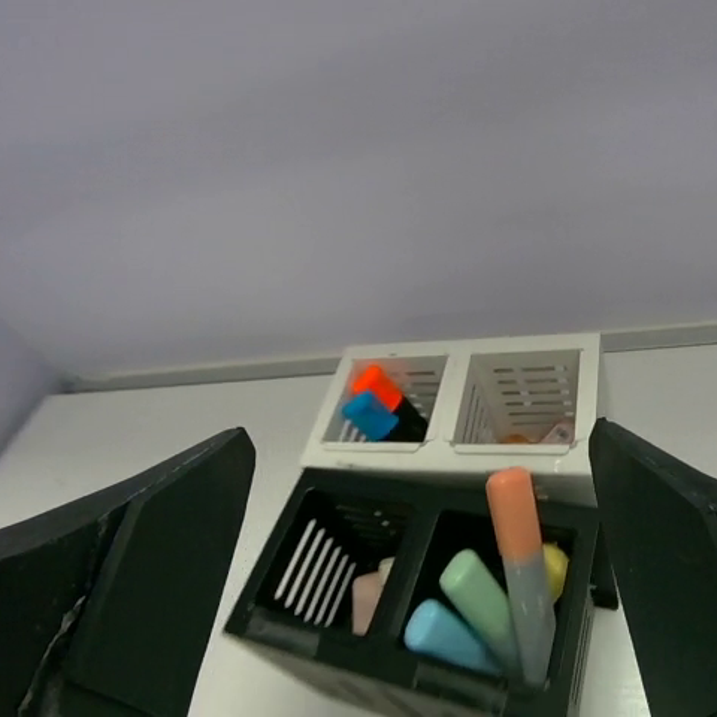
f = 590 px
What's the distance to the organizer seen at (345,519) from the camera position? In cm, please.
38.7 centimetres

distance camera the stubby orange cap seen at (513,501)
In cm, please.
29.1 centimetres

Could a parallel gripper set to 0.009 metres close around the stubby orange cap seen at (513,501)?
no

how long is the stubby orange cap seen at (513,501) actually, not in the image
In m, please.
0.045 metres

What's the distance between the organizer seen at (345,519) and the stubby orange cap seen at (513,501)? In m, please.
0.141 metres

